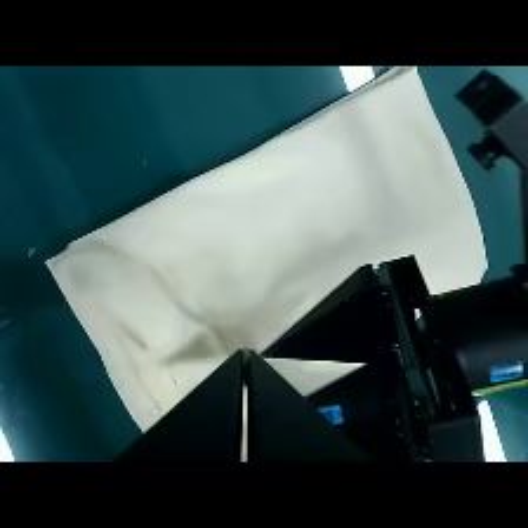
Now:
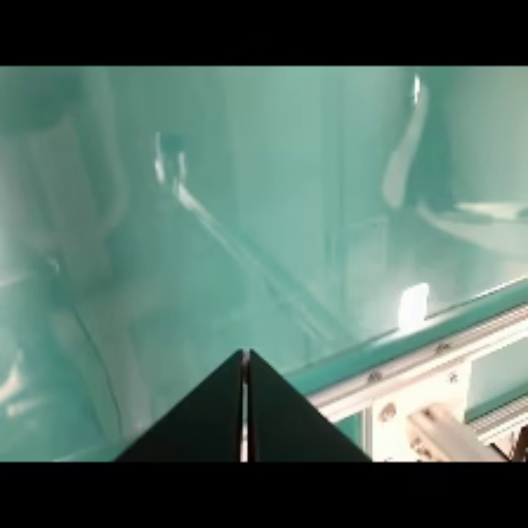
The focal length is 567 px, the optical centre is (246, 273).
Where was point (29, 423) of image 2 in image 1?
out of view
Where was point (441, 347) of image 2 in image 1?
out of view
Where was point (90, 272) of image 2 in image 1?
out of view
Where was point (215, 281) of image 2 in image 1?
out of view
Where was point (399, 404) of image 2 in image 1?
out of view
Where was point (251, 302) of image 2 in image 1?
out of view
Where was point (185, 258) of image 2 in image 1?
out of view
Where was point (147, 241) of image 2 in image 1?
out of view
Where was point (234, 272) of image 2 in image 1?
out of view
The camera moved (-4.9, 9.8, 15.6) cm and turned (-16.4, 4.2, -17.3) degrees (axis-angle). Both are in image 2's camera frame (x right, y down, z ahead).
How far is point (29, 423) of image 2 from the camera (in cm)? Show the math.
In image 1: out of view, so can't triangulate
Depth by eye ≈ 34.8 cm
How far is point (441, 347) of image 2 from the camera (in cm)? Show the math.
In image 1: out of view, so can't triangulate
Depth by eye ≈ 47.9 cm
